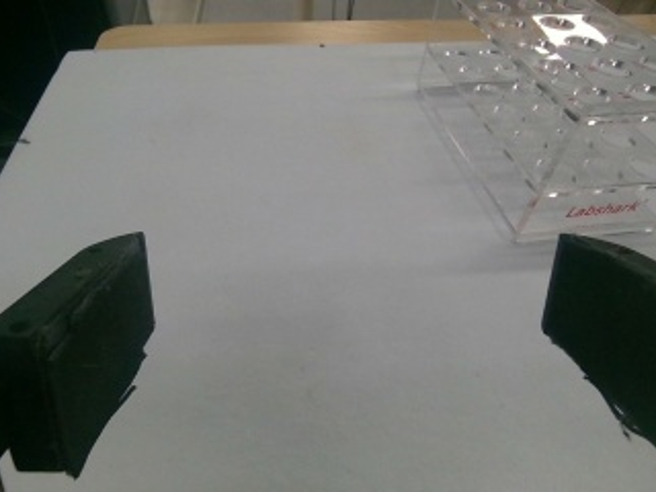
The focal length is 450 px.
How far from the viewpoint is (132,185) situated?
0.233 m

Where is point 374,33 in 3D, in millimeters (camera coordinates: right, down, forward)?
(44, -207, 436)

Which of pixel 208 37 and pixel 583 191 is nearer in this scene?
pixel 583 191

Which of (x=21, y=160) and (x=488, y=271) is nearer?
(x=488, y=271)

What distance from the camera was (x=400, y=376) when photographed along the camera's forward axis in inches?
6.75

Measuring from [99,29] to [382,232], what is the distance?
1.309 meters

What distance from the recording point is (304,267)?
20.4cm

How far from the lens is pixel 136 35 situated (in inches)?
15.91

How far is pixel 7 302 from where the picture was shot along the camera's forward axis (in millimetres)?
178

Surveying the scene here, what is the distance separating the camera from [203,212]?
224 mm

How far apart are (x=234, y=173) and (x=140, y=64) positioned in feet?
0.507

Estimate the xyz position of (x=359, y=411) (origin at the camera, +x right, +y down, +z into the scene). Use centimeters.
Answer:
(1.1, 5.9, 16.1)

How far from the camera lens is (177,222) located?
0.714 feet

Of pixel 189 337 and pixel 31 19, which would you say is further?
pixel 31 19

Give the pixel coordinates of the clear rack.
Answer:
(575, 124)

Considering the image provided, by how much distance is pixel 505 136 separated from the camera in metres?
0.233

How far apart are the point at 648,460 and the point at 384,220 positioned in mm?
138

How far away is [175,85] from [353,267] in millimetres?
201
